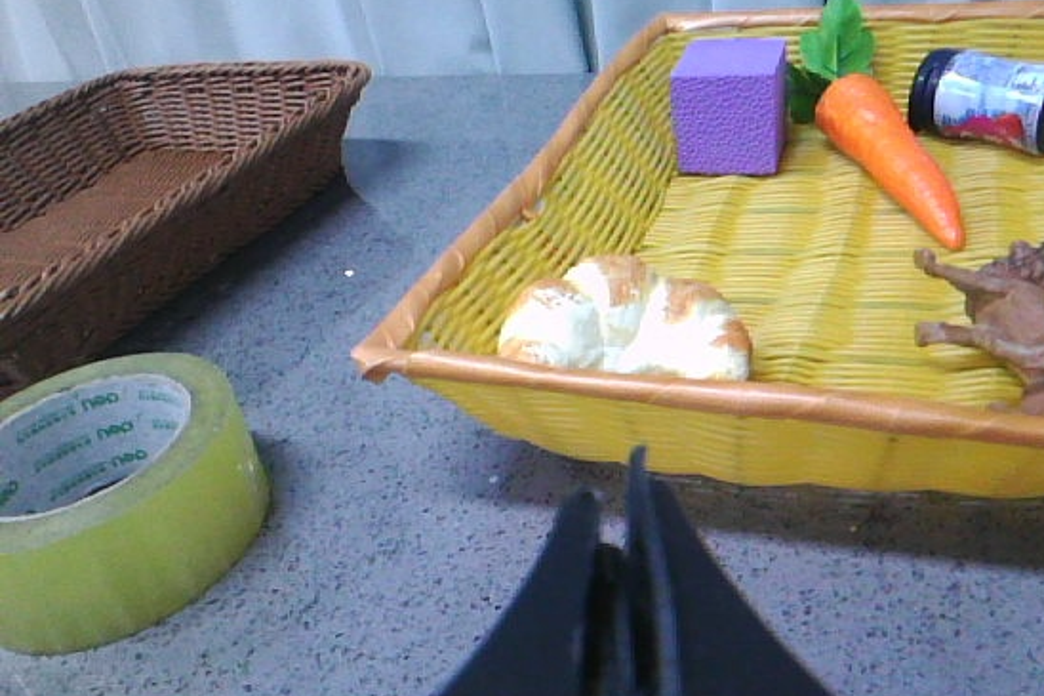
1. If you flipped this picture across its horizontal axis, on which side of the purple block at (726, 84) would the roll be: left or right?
left
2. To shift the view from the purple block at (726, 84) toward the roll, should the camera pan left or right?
left
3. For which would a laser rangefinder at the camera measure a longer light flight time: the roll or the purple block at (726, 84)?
the purple block
